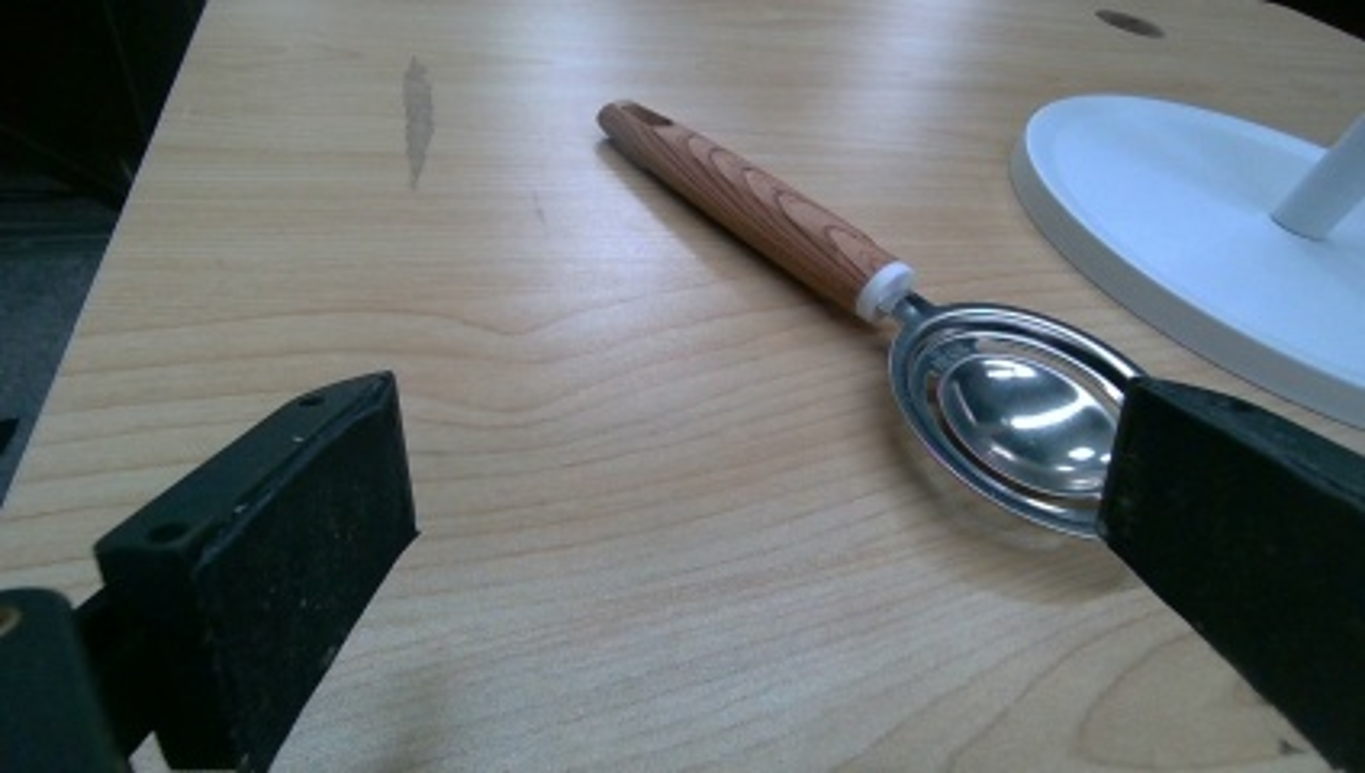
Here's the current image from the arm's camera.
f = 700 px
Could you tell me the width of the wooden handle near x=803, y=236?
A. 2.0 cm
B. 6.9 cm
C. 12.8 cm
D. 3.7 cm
A.

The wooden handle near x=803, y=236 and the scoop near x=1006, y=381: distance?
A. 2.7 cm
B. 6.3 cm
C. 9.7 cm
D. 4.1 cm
B.

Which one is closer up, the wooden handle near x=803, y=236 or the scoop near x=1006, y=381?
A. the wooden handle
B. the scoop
B.

